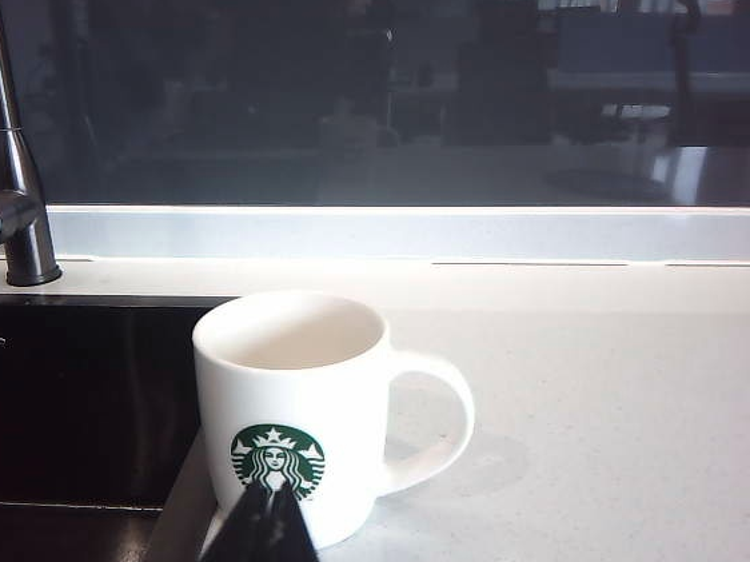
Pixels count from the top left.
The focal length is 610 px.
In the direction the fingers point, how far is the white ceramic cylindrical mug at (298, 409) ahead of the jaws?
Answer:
Approximately 0.106 meters
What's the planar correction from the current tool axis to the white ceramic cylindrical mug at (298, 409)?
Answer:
Left by 0.006 meters and down by 0.082 meters
